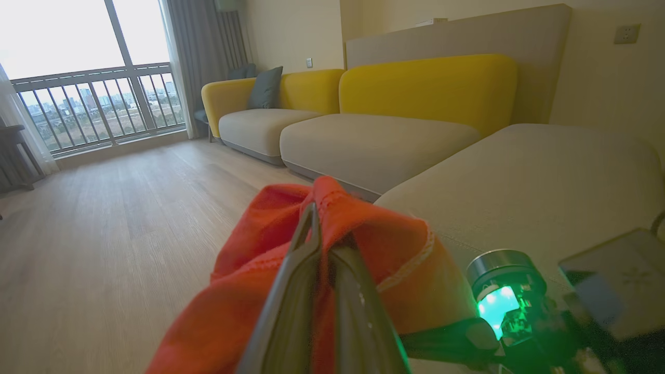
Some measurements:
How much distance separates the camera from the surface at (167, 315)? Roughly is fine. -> Estimated at 0.83 m.
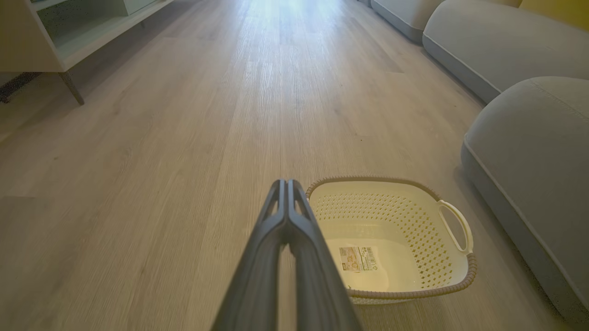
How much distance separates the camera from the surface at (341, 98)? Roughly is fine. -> Estimated at 1.06 m.
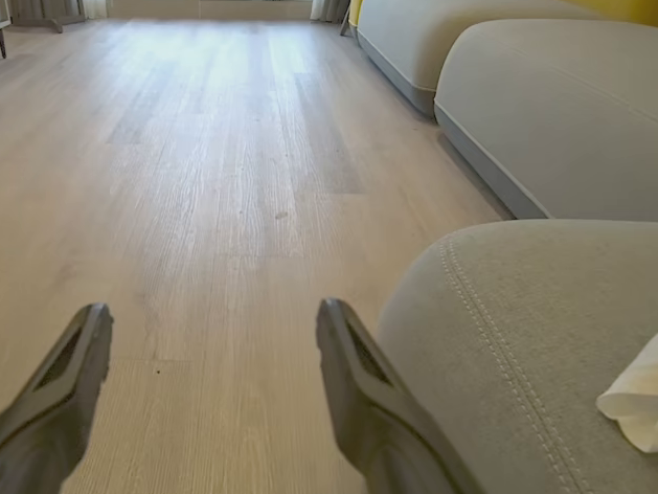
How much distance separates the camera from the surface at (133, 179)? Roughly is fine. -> Estimated at 1.29 m.
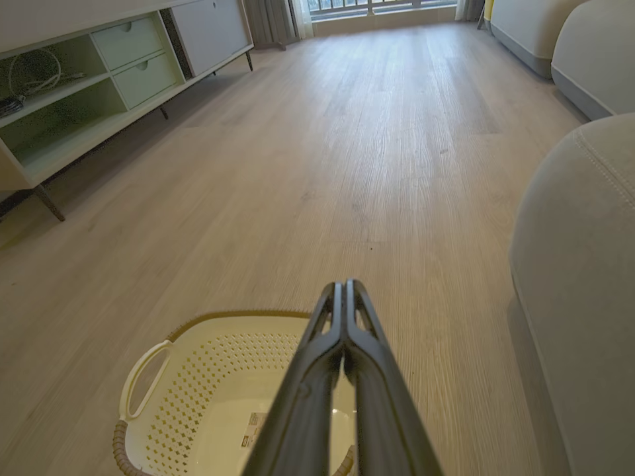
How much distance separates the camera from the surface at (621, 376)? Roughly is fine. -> Estimated at 0.24 m.
